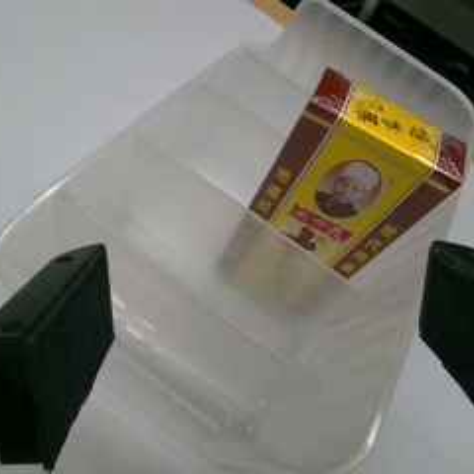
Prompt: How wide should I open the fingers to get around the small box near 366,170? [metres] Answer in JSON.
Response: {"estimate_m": 0.058}

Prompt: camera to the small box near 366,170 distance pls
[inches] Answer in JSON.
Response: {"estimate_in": 6.2}

